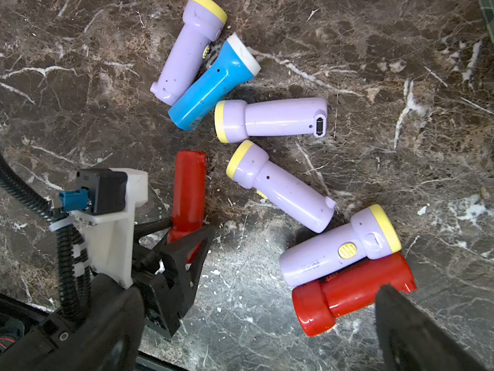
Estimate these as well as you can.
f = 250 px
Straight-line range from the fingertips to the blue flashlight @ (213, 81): 23.0 centimeters.
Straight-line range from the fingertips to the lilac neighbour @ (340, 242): 18.0 centimeters.
